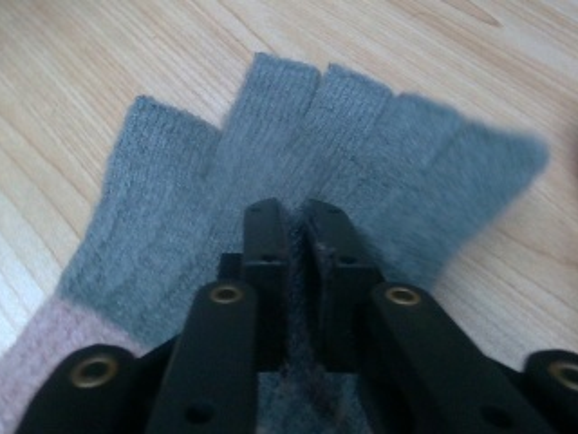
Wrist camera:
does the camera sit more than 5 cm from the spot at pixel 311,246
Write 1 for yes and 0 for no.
1

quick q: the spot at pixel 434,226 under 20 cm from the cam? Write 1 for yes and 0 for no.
1

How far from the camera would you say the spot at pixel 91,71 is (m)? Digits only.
0.140

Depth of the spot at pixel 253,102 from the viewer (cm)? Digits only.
11.8

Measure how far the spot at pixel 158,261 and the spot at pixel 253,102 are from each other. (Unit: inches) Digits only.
2.2

